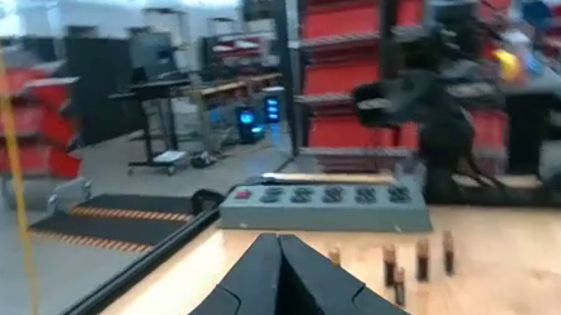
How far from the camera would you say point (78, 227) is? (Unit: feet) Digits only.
10.6
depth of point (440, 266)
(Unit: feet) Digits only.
1.8
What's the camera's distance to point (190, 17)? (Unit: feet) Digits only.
18.0
